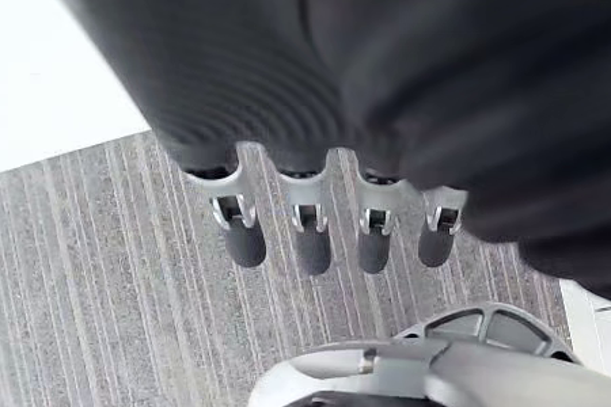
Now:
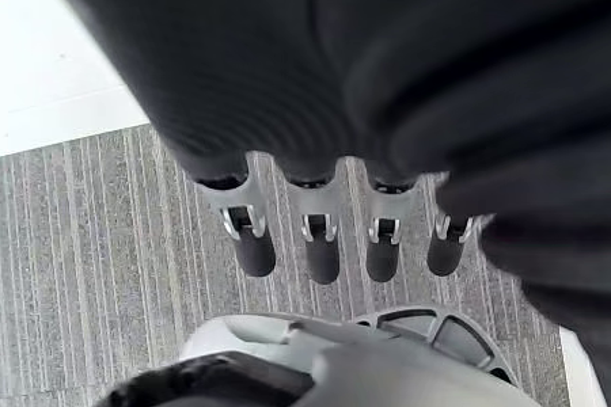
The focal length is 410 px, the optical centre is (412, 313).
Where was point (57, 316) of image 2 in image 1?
[55, 342]
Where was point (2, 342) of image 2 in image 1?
[0, 372]
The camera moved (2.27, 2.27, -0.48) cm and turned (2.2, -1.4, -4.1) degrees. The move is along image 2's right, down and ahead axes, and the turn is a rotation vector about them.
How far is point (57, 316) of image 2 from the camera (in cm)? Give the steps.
In image 1: (55, 342)
Lens distortion: small
Corrected for the turn = (55, 342) rotated by (-2.2, 1.4, 4.1) degrees = (70, 332)
Shift in y = 332 - 316 = 16 px
Pixels from centre = 332 - 313 = 19 px
Depth = (focal length * move down - pixels from centre * move ahead) / shift = (410 * 2.27 - 19 * (-0.48)) / 16 = (930.7 - (-9.12)) / 16 = 939.82 / 16 = 58.7 cm
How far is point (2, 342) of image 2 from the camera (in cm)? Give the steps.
In image 1: (0, 372)
Lens distortion: small
Corrected for the turn = (0, 372) rotated by (-2.2, 1.4, 4.1) degrees = (14, 358)
Shift in y = 358 - 342 = 16 px
Pixels from centre = 358 - 313 = 45 px
Depth = (focal length * move down - pixels from centre * move ahead) / shift = (410 * 2.27 - 45 * (-0.48)) / 16 = (930.7 - (-21.6)) / 16 = 952.3 / 16 = 59.5 cm
